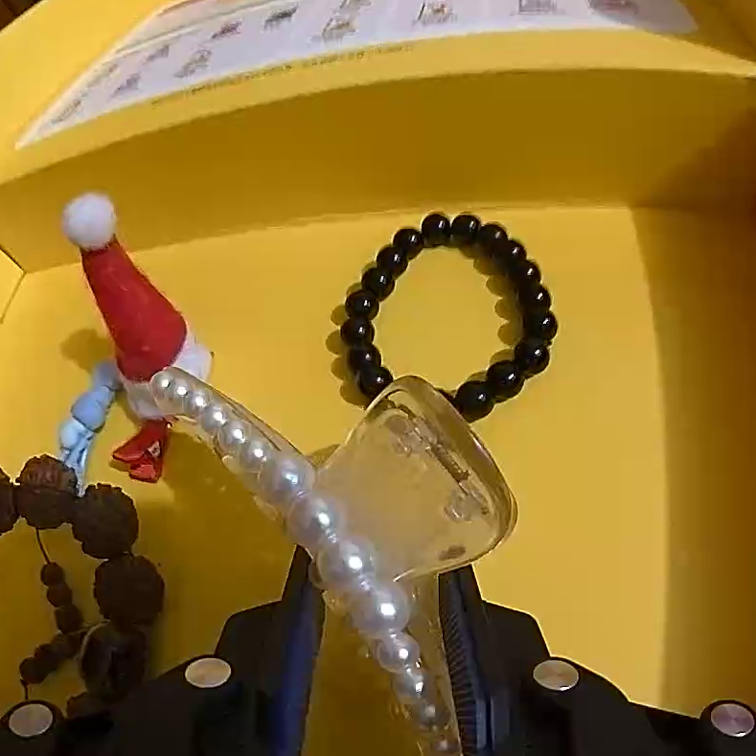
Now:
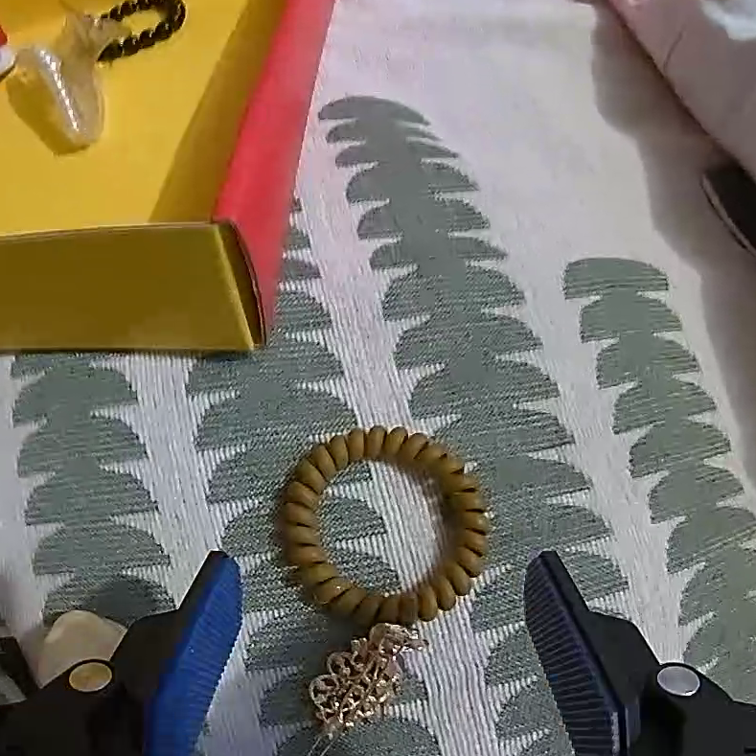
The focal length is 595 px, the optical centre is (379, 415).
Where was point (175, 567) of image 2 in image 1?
out of view
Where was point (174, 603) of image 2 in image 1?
out of view
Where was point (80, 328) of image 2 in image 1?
out of view
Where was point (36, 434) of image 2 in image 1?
out of view
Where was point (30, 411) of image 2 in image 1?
out of view
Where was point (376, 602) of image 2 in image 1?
out of view
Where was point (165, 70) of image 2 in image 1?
[558, 481]
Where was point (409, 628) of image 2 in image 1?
out of view
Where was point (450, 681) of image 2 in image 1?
out of view
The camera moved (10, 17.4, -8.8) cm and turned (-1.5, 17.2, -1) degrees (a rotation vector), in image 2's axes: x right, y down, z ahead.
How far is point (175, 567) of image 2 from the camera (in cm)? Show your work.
Match in image 1: out of view, so can't triangulate
Estimated depth ≈ 16.0 cm
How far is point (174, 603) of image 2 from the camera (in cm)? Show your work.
Match in image 1: out of view, so can't triangulate
Estimated depth ≈ 15.8 cm
